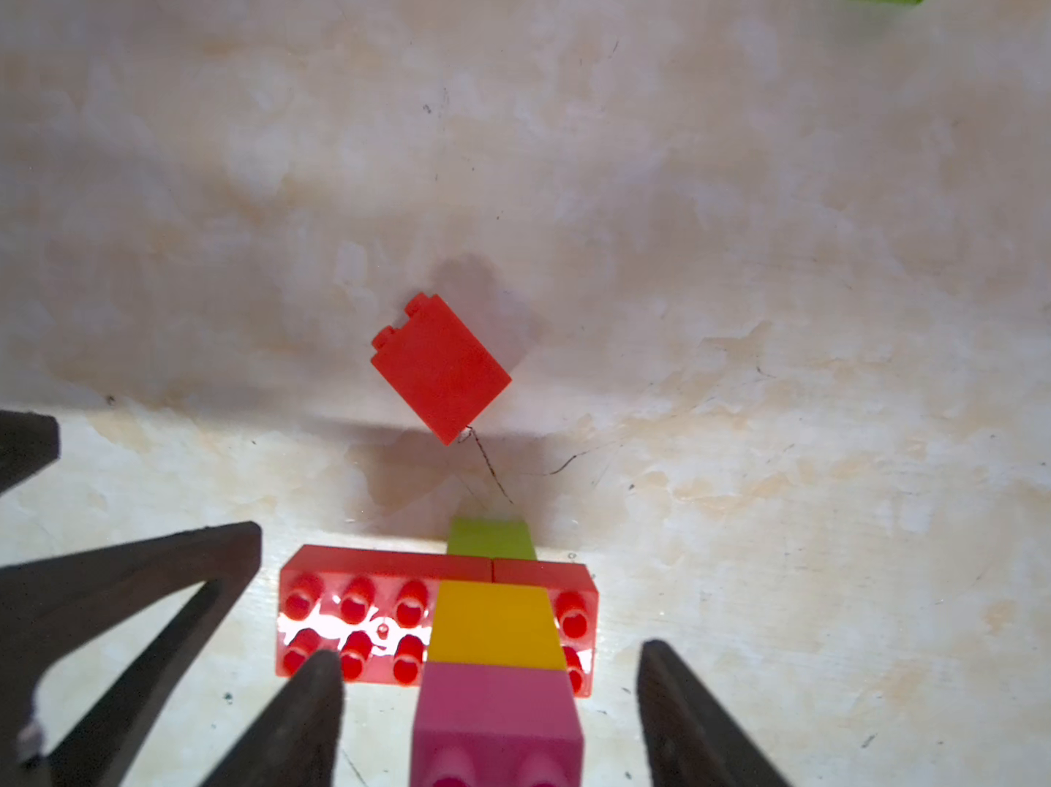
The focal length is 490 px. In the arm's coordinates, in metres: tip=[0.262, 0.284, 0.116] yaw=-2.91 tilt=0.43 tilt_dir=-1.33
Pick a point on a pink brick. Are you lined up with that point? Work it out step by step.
Pink brick: at (492, 726)
Spot straight below the gripper: (493, 606)
Gap right in the picture: about 0.000 m
Gap up in the picture: about -0.006 m
Picture right, in the arm's axes = (cos(yaw), sin(yaw)) = (cos(-2.91), sin(-2.91)) = (-0.973, -0.230)
Picture up, in the arm's axes = (-sin(yaw), cos(yaw)) = (0.230, -0.973)
Move = gap right * picture right + gap up * picture up = 0.000 * (-0.973, -0.230) + (-0.006) * (0.230, -0.973) = (-0.001, 0.006) m
New position = tip + move = (0.262, 0.284) + (-0.001, 0.006) = (0.261, 0.290) m
Distance to move = sqrt((-0.001)^2 + 0.006^2) = 0.006 m
Lined up (within 0.02 m)? 0.006 < 0.02, so yes
